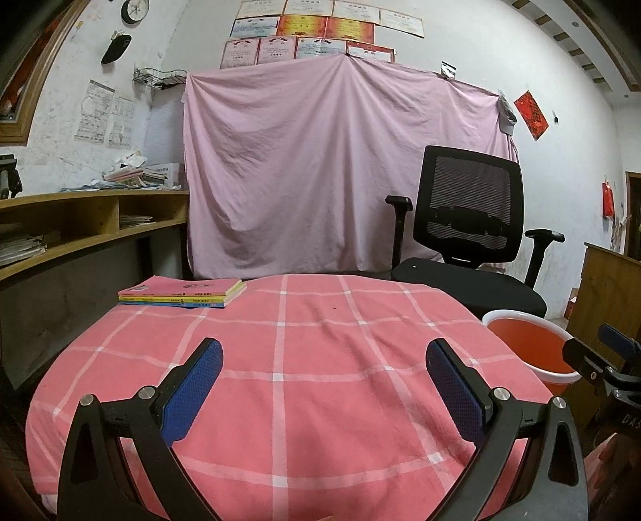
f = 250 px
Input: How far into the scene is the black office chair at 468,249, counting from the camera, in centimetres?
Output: 87.8 centimeters
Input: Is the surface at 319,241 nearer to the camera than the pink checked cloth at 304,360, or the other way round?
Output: The pink checked cloth at 304,360
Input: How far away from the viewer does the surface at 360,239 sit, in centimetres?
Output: 111.5 centimeters
